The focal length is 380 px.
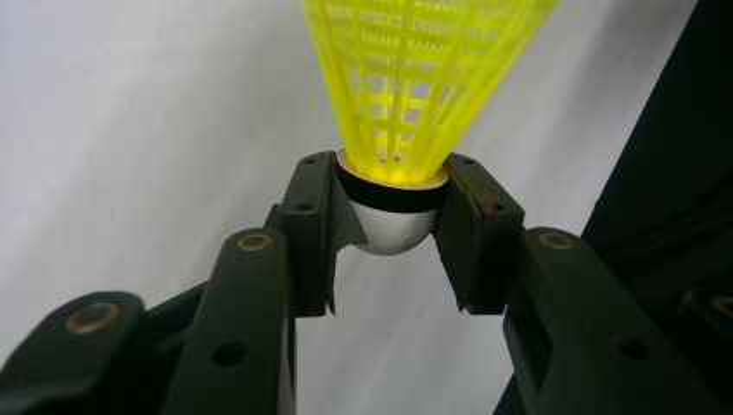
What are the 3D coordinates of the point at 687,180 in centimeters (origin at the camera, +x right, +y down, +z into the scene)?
(19.5, -1.6, 22.5)

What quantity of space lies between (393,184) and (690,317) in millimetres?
62

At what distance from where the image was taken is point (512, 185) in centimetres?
15.2

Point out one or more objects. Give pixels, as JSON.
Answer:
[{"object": "yellow shuttlecock", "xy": [415, 78]}]

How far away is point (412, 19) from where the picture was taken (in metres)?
0.068

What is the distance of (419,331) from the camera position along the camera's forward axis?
148 millimetres

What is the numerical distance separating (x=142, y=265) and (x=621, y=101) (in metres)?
0.203

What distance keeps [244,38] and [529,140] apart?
0.395 feet

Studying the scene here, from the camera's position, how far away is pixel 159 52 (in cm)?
14.0

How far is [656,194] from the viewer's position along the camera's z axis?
0.227m

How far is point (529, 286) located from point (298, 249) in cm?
4.6

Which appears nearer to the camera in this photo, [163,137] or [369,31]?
[369,31]

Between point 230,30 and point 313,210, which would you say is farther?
point 230,30

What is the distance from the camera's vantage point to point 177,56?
0.140 m

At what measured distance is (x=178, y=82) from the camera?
0.140 metres

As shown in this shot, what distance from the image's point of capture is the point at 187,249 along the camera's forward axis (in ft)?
0.459

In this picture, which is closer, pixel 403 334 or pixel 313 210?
pixel 313 210

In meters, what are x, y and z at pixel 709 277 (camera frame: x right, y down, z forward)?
(0.202, 0.041, 0.217)
